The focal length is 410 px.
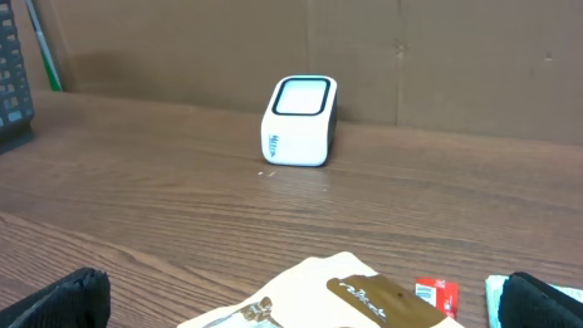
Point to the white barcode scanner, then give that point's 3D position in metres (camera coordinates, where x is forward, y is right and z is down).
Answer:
(300, 120), at (0.528, 0.013, -0.058)

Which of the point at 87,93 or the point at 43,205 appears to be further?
the point at 87,93

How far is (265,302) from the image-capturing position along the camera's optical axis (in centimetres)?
31.3

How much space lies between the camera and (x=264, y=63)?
706mm

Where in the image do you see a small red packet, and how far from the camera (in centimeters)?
(439, 293), 32.6 centimeters

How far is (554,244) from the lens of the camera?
14.54 inches

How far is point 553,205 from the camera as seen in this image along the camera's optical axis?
42.1 centimetres

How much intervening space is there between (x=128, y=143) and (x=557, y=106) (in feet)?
2.067

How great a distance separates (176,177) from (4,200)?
0.216 meters

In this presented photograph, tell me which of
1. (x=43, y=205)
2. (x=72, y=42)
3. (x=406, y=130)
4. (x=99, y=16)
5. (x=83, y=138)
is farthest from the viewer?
(x=72, y=42)

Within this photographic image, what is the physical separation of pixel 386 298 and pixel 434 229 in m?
0.122

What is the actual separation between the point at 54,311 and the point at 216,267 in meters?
0.315

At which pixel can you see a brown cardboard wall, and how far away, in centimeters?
[475,19], 51.7 centimeters

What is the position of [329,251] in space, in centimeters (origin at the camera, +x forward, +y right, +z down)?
(39.1, 3.7, 8.3)

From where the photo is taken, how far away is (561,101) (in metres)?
0.513

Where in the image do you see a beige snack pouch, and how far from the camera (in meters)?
(341, 313), 0.290 meters

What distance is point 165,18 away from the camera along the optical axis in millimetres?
771

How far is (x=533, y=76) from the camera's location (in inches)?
20.28

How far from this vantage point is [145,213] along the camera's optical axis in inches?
18.77

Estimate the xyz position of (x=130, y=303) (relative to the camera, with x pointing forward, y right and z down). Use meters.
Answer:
(0.356, -0.136, 0.118)

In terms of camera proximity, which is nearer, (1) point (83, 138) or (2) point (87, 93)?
(1) point (83, 138)
